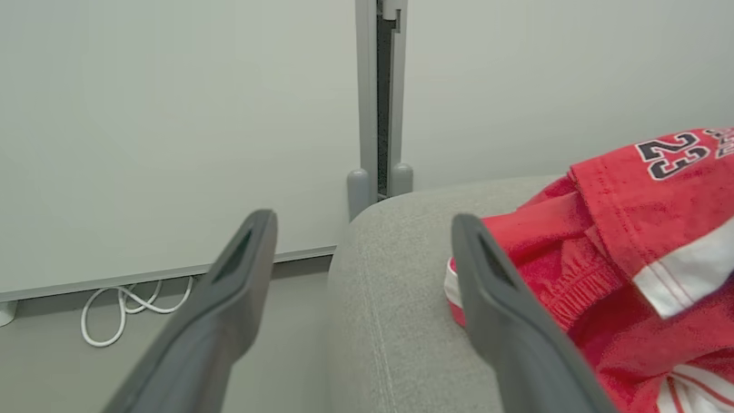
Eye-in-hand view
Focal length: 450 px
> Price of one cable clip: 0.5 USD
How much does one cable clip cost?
0.5 USD
> How much deeper does the spot at <171, 102> sit in the image than the spot at <391, 241> in meters? Roughly is fine.
0.22
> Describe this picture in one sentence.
A gripper with two grey fingers is over a grey upholstered surface with red and white fabric on it, in front of pale panels and a grey floor.
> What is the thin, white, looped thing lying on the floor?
It is a white cord or cable.
> quick check: the point at <683, 278> or the spot at <239, 270> closer to cam?
spot at <239, 270>
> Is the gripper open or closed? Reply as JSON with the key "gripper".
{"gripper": "open"}
